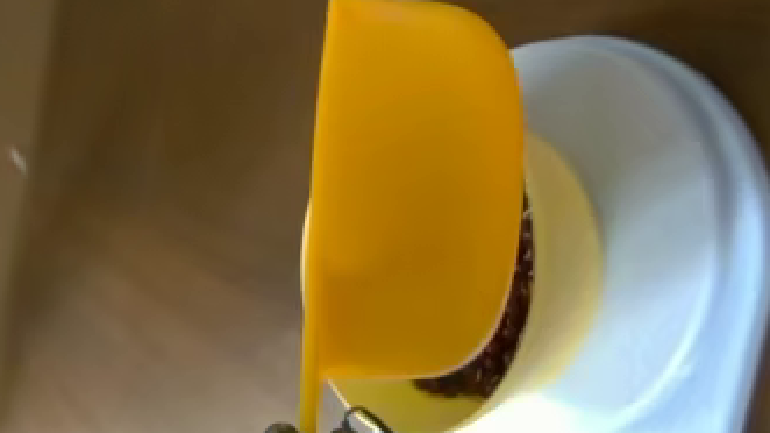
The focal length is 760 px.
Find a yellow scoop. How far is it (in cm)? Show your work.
Position in the image: (417, 138)
Opposite edges: (401, 378), (431, 2)
Size in the image = √((431 − 401)² + (378 − 2)²) = 377 px
Real size ≈ 5.5 cm
Depth = focal length × real size / size in the image = 760 × 5.5 / 377 = 11.1 cm
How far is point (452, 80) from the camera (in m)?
0.106
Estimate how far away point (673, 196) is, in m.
0.227
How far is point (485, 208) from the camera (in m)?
0.102
